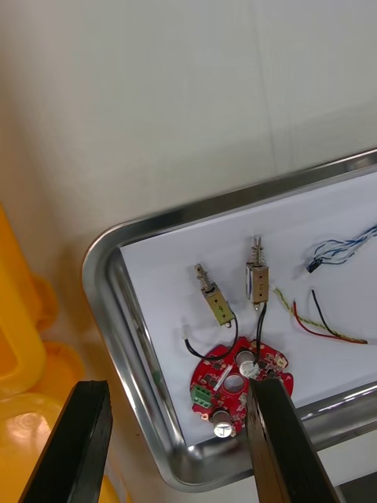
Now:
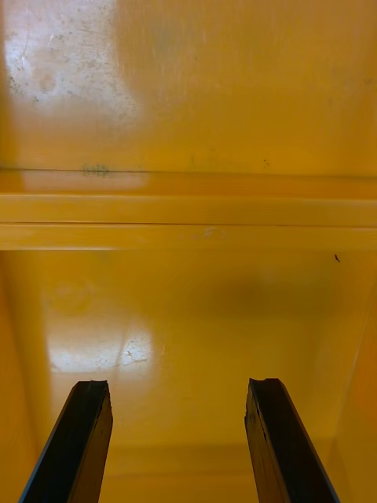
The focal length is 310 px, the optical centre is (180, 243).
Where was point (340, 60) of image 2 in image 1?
out of view
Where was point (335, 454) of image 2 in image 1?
out of view
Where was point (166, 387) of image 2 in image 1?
out of view
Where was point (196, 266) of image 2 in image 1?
out of view
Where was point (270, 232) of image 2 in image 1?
out of view
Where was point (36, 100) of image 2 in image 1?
out of view
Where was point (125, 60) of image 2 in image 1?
out of view
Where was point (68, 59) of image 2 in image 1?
out of view
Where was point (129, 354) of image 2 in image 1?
out of view
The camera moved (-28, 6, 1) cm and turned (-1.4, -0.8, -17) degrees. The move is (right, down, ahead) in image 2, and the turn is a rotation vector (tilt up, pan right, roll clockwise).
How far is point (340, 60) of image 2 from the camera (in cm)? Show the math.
Same point in image 1: out of view, so can't triangulate
Depth ≈ 19.9 cm
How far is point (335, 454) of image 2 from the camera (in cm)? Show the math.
Same point in image 1: out of view, so can't triangulate
Depth ≈ 31.5 cm
